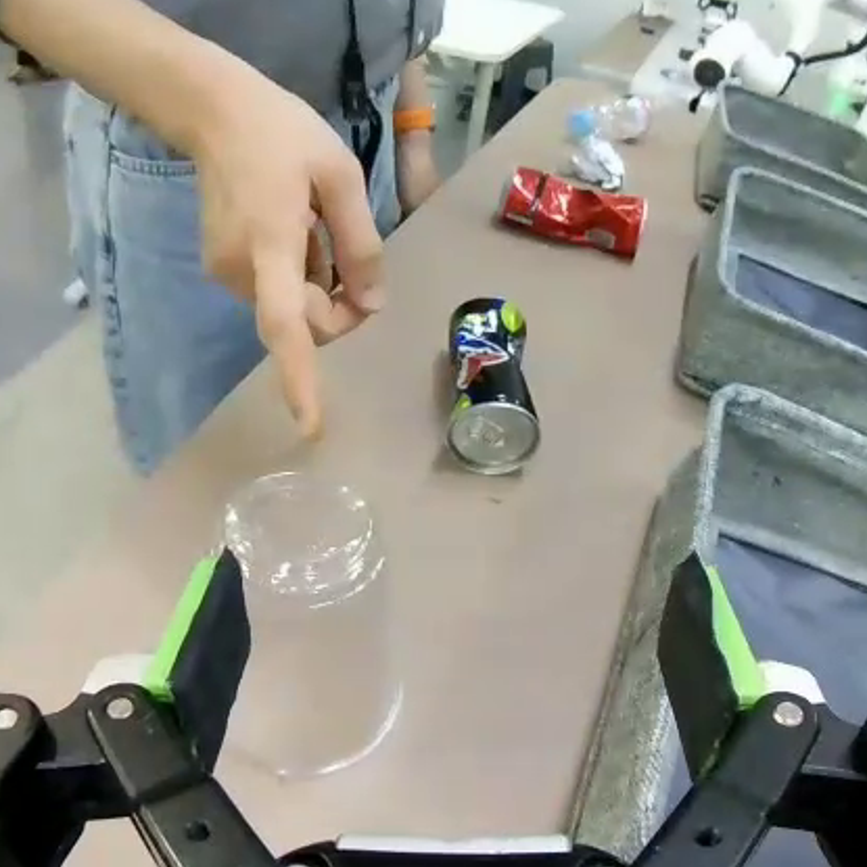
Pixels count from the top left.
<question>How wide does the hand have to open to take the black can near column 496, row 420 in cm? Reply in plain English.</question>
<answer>Best guess: 4.0 centimetres.</answer>
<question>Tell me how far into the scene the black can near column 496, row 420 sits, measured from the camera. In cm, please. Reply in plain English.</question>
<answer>40.1 centimetres or so.</answer>
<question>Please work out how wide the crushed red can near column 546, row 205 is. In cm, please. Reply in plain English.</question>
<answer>The crushed red can near column 546, row 205: about 4.9 centimetres.</answer>
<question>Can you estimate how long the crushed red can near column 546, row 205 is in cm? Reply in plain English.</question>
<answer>Looks like 12.0 centimetres.</answer>
